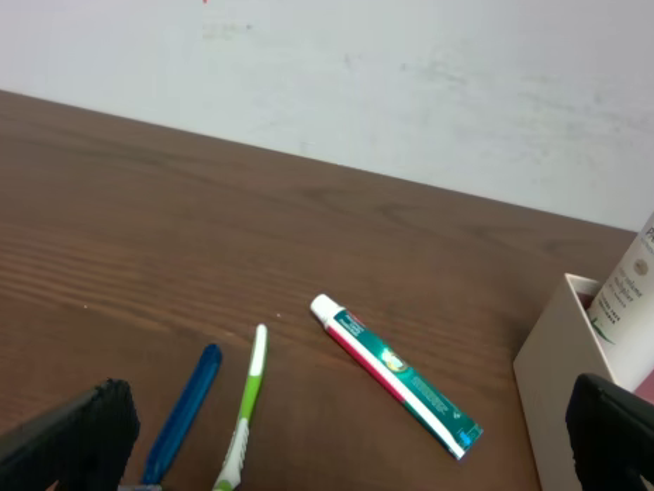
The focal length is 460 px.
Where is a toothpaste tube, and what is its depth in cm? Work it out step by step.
Position in the image: (447, 422)
Edges: (318, 296), (470, 444)
Apparent size = sqrt((470 - 318)**2 + (444 - 296)**2) = 212 px
Actual size ~ 14.4 cm
Distance from the camera = focal length * actual size / apparent size = 460 * 14.4 / 212 = 31.2 cm
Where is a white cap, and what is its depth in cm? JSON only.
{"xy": [324, 307], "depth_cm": 34.2}
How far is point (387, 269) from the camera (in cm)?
43.4
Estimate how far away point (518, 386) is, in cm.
34.1
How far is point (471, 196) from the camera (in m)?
0.62
